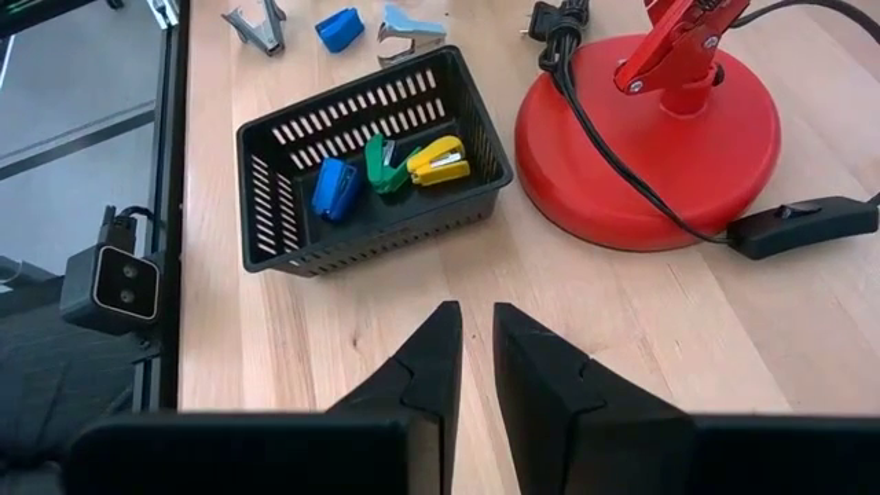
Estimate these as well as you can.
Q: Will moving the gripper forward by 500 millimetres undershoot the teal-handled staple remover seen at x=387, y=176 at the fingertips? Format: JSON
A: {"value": false}
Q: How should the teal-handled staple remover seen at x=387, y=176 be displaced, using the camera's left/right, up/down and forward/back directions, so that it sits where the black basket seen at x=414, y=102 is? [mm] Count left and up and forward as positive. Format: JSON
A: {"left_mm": -18, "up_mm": 48, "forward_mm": -5}
